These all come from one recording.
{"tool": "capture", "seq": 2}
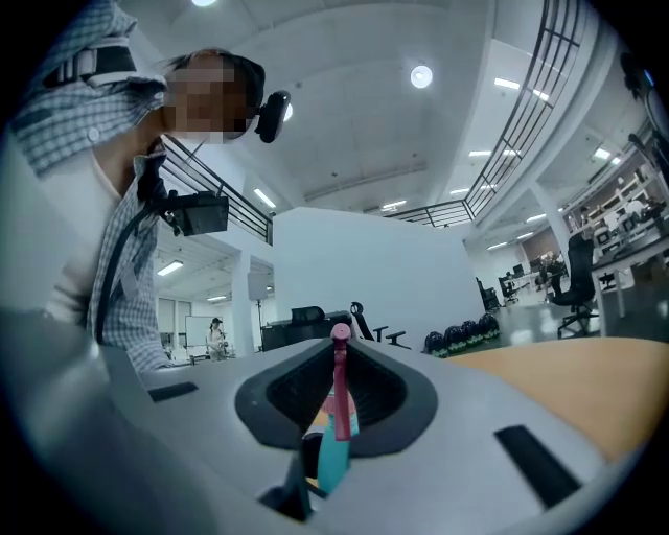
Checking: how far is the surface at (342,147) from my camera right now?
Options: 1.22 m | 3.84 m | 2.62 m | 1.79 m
3.84 m
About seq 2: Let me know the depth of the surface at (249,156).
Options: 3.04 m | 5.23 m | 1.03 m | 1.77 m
3.04 m
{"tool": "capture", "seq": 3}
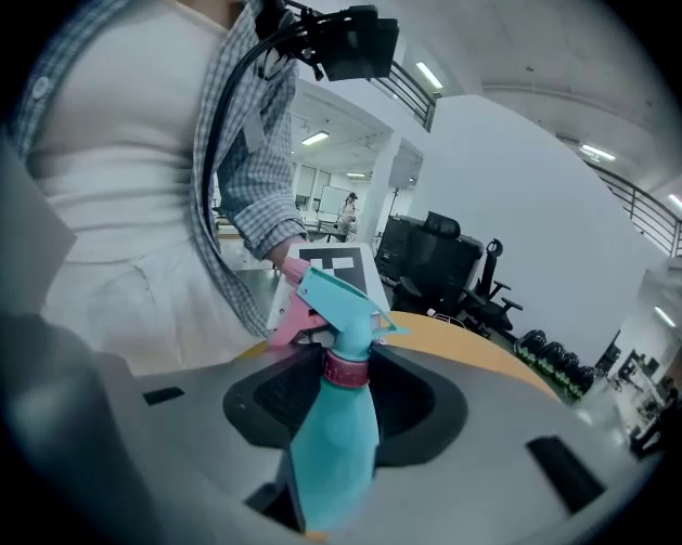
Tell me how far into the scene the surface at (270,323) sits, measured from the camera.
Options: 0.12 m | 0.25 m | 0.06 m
0.12 m
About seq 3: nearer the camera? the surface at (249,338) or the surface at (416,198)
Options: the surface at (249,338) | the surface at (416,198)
the surface at (249,338)
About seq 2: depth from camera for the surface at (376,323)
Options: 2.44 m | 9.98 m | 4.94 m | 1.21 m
2.44 m
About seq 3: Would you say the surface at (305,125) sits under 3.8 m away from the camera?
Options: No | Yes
Yes
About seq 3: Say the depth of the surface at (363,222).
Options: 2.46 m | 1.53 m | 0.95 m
2.46 m
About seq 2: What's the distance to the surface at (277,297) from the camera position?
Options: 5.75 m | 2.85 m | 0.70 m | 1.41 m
2.85 m
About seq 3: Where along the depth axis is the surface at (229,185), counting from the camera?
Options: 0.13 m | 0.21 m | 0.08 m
0.21 m
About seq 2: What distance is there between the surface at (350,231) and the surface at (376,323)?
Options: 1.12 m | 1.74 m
1.74 m
